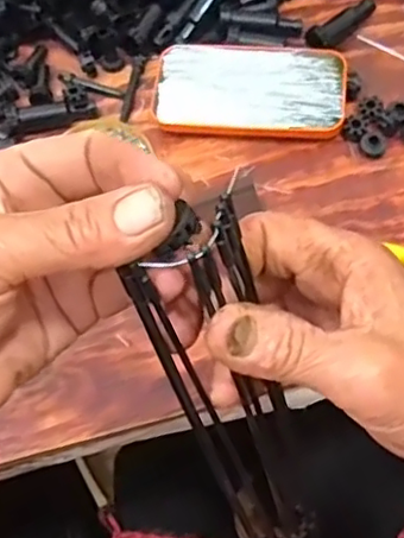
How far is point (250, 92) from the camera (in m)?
0.529
